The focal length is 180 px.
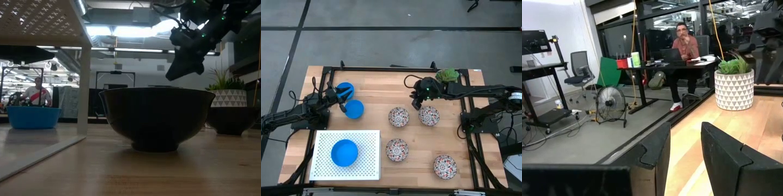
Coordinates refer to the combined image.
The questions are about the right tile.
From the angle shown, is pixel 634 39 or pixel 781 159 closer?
pixel 781 159

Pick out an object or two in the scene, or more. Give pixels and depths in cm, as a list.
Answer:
- potted green plant (734,87): 55.3 cm

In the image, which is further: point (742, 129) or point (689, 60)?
point (689, 60)

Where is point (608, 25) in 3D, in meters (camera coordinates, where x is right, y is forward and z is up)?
(-1.022, 4.241, 1.694)

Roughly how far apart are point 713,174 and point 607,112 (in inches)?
105.43

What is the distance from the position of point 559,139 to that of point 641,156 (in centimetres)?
276.7

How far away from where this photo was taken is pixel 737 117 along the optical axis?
0.529 metres

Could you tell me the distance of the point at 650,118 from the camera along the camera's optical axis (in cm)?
270.2

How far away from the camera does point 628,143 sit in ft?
6.910

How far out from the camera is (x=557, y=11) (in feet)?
13.010

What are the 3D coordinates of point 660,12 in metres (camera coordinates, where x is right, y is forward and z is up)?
(0.174, 3.516, 1.707)

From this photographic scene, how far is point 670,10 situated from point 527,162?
10.753ft

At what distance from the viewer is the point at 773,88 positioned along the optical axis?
2.225 ft

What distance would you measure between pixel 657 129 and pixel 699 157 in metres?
0.333

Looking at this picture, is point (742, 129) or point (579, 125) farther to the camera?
point (579, 125)

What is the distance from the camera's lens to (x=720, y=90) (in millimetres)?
593

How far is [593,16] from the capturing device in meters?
4.539

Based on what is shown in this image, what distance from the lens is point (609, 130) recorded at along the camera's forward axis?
2.528 m
